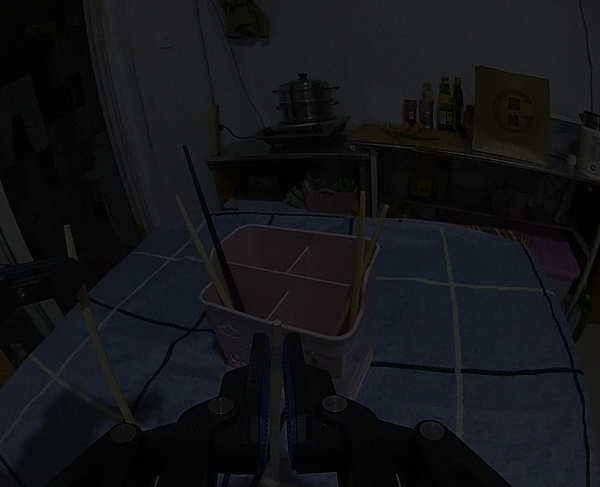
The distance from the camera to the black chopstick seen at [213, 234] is 28.5 centimetres.
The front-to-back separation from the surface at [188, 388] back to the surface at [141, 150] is 79.3 centimetres.
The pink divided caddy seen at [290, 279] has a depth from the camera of 27.3 centimetres.
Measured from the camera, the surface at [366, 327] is 27.2 centimetres away.
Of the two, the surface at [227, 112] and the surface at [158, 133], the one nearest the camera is the surface at [158, 133].
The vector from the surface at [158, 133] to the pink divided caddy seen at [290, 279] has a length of 110.1 centimetres.
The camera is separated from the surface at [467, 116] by 119.8 centimetres.
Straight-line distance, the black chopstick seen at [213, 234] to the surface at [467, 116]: 137.6 centimetres.
